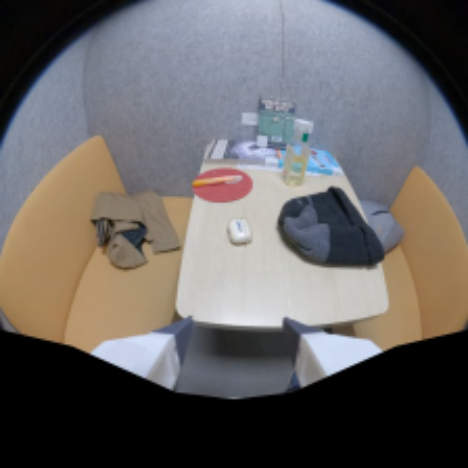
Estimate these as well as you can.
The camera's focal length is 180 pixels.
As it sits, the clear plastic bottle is 139mm tall.
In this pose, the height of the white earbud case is 25mm.
